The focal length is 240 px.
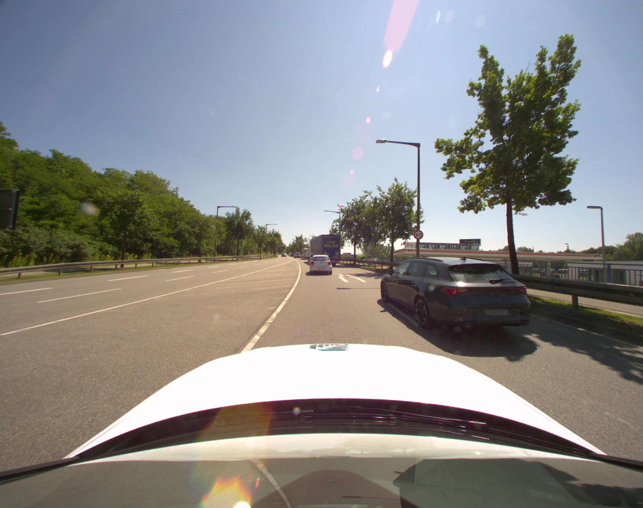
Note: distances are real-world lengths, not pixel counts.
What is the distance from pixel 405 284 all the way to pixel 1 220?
20.3m

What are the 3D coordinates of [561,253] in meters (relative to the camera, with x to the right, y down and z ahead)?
(36.58, 0.16, 37.38)

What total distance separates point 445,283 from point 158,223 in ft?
123

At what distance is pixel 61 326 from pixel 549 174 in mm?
12431

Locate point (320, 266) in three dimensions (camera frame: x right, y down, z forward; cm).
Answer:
(-40, 96, 1719)

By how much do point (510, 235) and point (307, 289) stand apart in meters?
7.69

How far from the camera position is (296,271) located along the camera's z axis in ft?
68.3

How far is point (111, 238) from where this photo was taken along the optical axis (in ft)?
90.3

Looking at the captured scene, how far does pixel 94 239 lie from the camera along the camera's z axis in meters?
26.3

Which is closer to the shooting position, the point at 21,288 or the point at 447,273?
the point at 447,273

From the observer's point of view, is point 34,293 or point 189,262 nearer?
point 34,293

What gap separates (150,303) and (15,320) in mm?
2587

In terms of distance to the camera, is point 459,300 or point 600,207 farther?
point 600,207

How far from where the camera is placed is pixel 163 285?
39.7ft

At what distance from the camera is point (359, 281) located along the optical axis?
1326 cm

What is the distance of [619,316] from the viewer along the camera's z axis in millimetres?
5281

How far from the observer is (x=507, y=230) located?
26.8 ft

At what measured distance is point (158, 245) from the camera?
32.2m

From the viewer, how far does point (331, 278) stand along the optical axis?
1473cm

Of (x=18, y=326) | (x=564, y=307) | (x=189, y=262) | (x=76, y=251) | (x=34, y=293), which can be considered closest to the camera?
(x=18, y=326)

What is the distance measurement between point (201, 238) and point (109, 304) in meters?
27.9

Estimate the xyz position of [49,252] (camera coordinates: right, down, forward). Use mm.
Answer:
(-22630, -17, 19726)

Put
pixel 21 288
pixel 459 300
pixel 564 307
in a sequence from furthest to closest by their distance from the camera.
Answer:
pixel 21 288, pixel 564 307, pixel 459 300
